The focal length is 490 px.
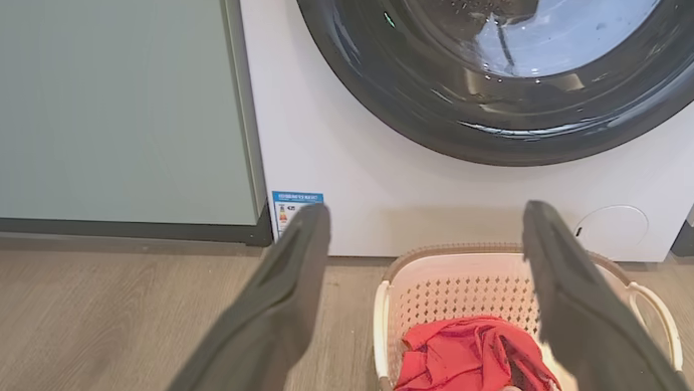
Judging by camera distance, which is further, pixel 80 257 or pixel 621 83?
pixel 80 257

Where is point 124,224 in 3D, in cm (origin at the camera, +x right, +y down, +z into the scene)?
(-30.9, 4.0, 76.9)

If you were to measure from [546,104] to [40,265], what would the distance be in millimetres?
764

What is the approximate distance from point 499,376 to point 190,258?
0.516 meters

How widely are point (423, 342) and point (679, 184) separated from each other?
40.9cm

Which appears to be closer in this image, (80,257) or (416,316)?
(416,316)

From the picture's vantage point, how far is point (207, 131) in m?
0.644

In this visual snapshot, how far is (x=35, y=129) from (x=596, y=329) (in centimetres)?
73.3

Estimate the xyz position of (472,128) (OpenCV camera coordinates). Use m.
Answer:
(0.142, -0.076, 0.550)

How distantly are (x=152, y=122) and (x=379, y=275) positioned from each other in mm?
372

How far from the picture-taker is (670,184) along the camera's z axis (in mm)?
614

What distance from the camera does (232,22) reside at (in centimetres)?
54.8

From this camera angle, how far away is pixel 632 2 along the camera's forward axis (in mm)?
473

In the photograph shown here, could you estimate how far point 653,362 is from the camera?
0.060 metres

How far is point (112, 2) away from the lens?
21.53 inches

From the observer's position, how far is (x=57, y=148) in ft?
2.240

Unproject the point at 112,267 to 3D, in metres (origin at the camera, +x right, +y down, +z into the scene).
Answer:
(-0.342, 0.106, 0.818)

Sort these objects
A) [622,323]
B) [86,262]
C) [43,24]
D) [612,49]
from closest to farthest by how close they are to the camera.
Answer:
[622,323]
[612,49]
[43,24]
[86,262]

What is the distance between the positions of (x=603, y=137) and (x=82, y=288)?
0.740 meters

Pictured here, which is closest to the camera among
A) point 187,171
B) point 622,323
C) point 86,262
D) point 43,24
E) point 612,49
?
point 622,323

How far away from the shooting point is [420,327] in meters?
0.618

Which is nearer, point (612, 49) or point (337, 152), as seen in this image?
point (612, 49)

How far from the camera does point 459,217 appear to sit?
2.267 ft
